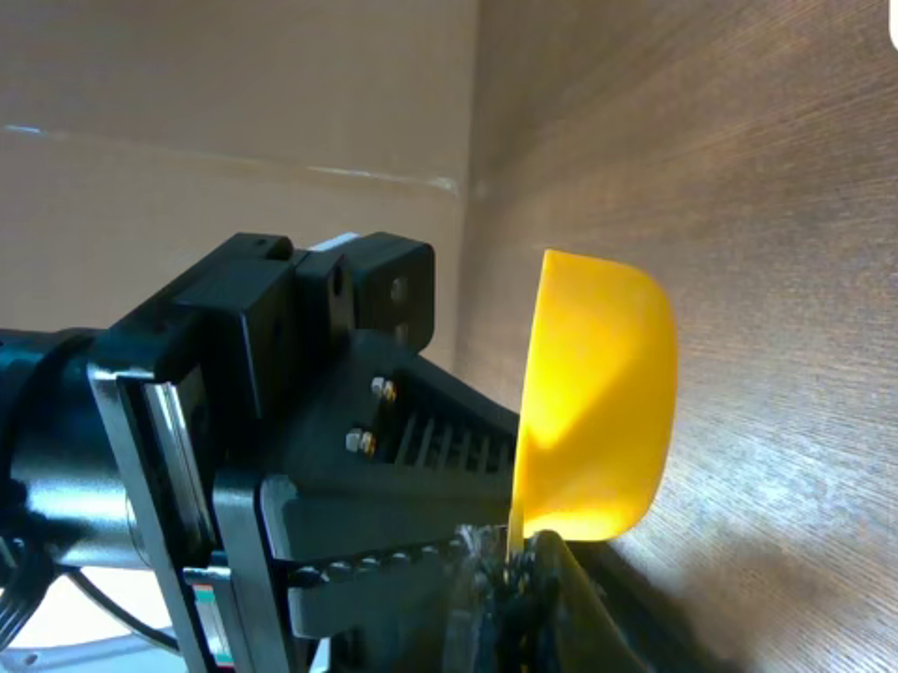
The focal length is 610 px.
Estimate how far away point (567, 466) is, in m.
0.103
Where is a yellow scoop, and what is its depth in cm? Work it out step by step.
Location: (599, 382)
Endpoints: (580, 538), (616, 264)
Size in the image = √((616 − 580)² + (538 − 264)²) = 276 px
Real size ≈ 5.1 cm
Distance from the camera = focal length × real size / size in the image = 610 × 5.1 / 276 = 11.3 cm
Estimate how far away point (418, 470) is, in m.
0.130
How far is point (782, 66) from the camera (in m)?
0.265
